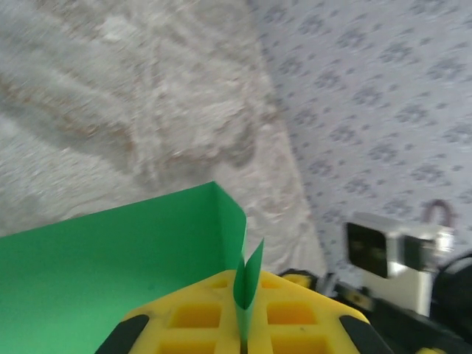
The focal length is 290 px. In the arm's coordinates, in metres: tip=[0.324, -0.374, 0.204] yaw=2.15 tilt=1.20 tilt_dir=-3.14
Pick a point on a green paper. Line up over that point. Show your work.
Green paper: at (246, 279)
Spot straight below the gripper: (18, 299)
Offset right in the picture ≈ -0.012 m, ignoring height (the point only appears right of the landing spot because of the viewpoint)
Offset up in the picture ≈ 0.000 m
Picture right, in the arm's axes = (cos(yaw), sin(yaw)) = (cos(2.15), sin(2.15)) = (-0.547, 0.837)
Picture up, in the arm's axes = (-sin(yaw), cos(yaw)) = (-0.837, -0.547)
Move = offset right × picture right + offset up × picture up = -0.012 × (-0.547, 0.837) + 0.000 × (-0.837, -0.547) = (0.007, -0.010) m
Goal = tip + move = (0.324, -0.374) + (0.007, -0.010) = (0.331, -0.384) m
Length of the move = √(0.007² + (-0.010)²) = 0.012 m
Already lined up (within 0.02 m)? 0.012 < 0.02, so yes
